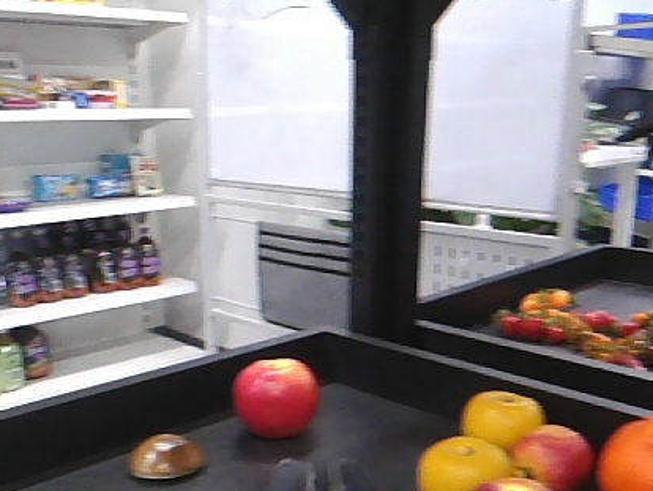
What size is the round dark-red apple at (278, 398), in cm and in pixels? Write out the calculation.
Actual size: about 9.3 cm
Edges: (234, 398), (317, 398)
Size in pixels = 317 - 234 = 83 px
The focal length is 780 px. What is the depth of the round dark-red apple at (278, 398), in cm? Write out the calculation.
Distance = focal length * actual size / size in pixels = 780 * 9.3 / 83 = 87.4 cm
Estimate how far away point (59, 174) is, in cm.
269.0
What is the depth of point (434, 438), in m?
0.891
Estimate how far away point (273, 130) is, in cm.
214.0
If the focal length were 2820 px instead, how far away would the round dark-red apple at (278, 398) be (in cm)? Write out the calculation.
Distance = focal length * actual size / size in pixels = 2820 * 9.3 / 83 = 316.0 cm
